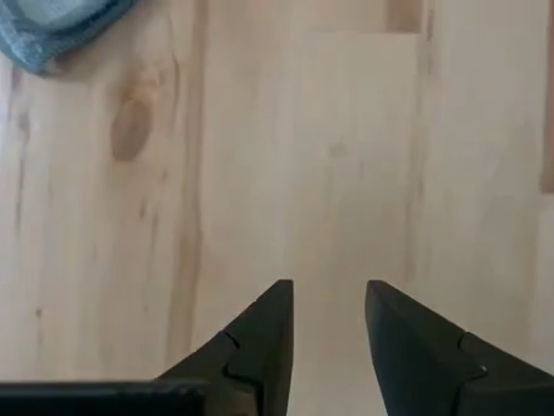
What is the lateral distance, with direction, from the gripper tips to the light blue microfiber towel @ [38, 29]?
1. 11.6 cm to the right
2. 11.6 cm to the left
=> 2
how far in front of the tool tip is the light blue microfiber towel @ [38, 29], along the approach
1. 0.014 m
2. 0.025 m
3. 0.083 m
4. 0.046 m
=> 3
